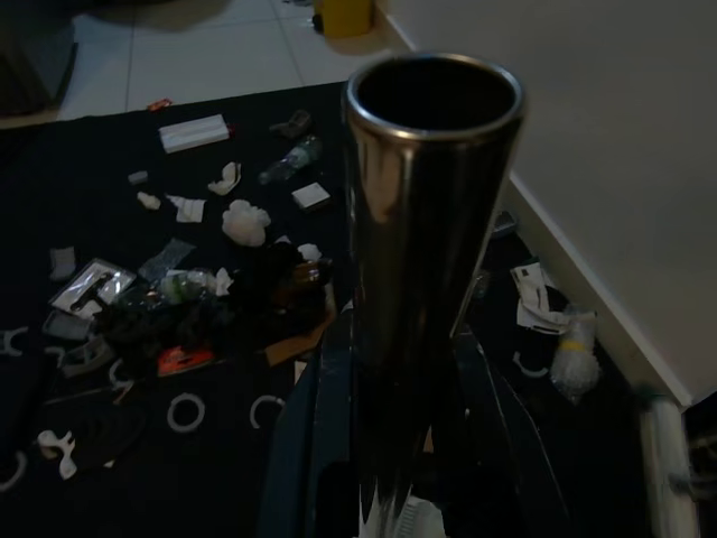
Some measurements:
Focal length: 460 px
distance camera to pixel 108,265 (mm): 942
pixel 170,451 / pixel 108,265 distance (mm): 437
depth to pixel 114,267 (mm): 942
